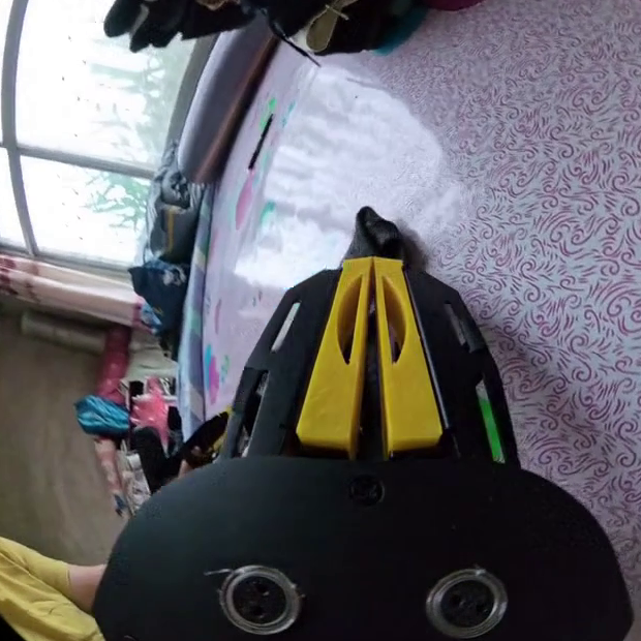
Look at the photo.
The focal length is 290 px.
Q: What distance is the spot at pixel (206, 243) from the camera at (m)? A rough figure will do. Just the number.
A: 1.16
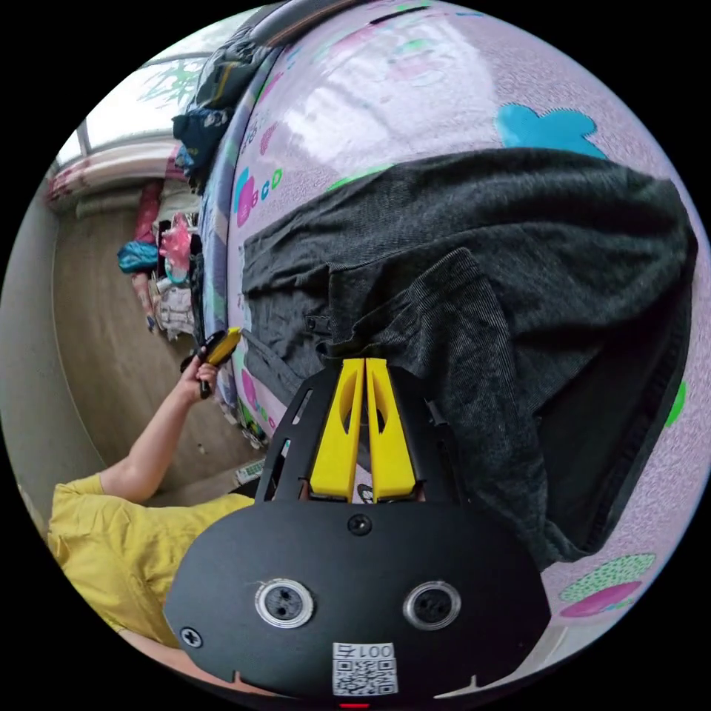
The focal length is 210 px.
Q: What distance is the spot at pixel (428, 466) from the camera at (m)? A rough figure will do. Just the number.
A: 0.06
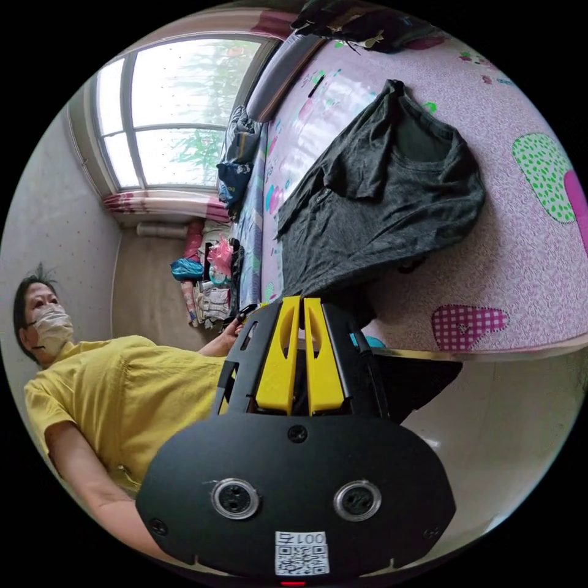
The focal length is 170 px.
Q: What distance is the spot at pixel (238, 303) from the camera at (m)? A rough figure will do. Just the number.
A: 1.15
